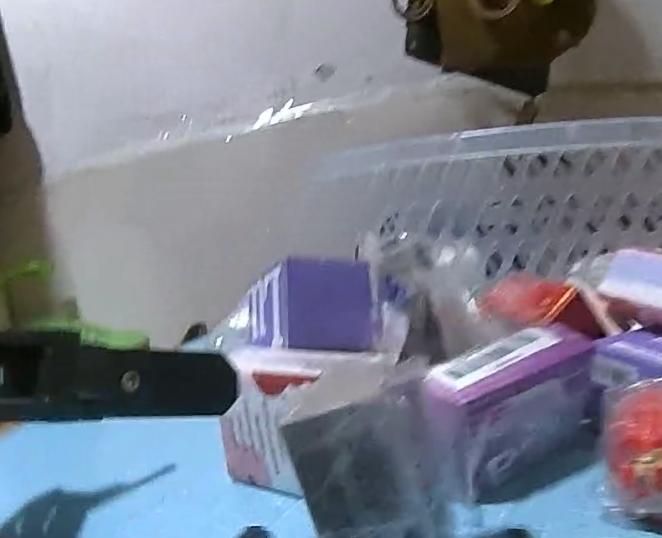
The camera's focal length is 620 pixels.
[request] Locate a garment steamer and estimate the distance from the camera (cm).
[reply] No garment steamer in view, so I can't say.
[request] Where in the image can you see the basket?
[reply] column 561, row 185
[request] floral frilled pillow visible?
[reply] Nope.
